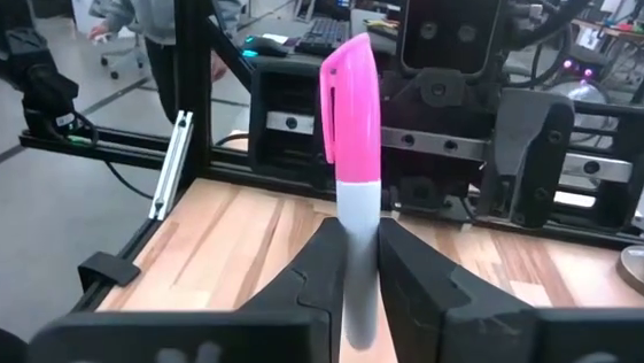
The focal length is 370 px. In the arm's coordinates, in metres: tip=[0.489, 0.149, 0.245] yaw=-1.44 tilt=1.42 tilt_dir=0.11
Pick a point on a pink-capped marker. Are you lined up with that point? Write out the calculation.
Pink-capped marker: at (349, 131)
Spot straight below the gripper: (360, 230)
Gap right in the picture ≈ -0.008 m
Gap up in the picture ≈ 0.006 m
Picture right, in the arm's axes = (cos(yaw), sin(yaw)) = (cos(-1.44), sin(-1.44)) = (0.130, -0.991)
Picture up, in the arm's axes = (-sin(yaw), cos(yaw)) = (0.991, 0.130)
Move = gap right × picture right + gap up × picture up = -0.008 × (0.130, -0.991) + 0.006 × (0.991, 0.130) = (0.005, 0.009) m
Goal = tip + move = (0.489, 0.149) + (0.005, 0.009) = (0.494, 0.158) m
Distance to move = √(0.005² + 0.009²) = 0.010 m
Lined up (within 0.02 m)? 0.010 < 0.02, so yes
